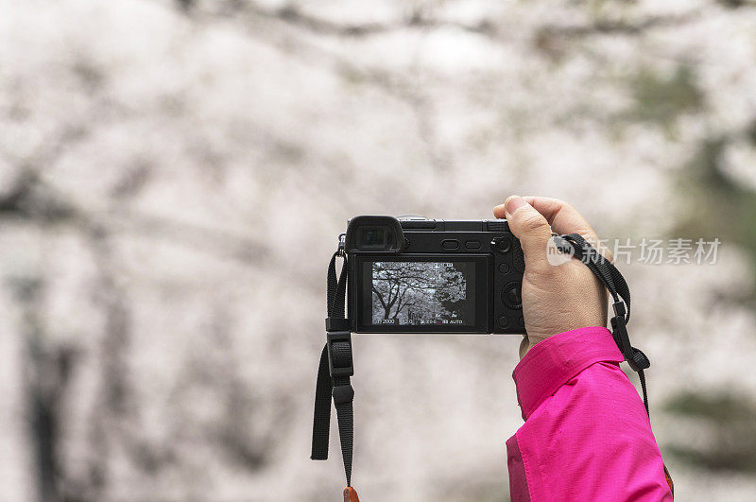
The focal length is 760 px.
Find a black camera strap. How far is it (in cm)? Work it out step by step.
Position in the image: (335, 375)
Endpoints: (342, 241), (346, 498)
Size in the image = √((346 - 342)² + (498 - 241)²) = 257 px
Physical size ≈ 16.6 cm
Distance = focal length · physical size / size in the image = 760 · 16.6 / 257 = 49.1 cm
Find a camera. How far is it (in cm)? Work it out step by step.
Position in the image: (432, 276)
Endpoints: (349, 268), (521, 282)
Size in the image = √((521 - 349)² + (282 - 268)²) = 173 px
Physical size ≈ 11.3 cm
Distance = focal length · physical size / size in the image = 760 · 11.3 / 173 = 49.6 cm
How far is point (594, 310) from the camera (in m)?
0.47
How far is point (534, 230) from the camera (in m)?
0.47
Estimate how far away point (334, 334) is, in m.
0.49
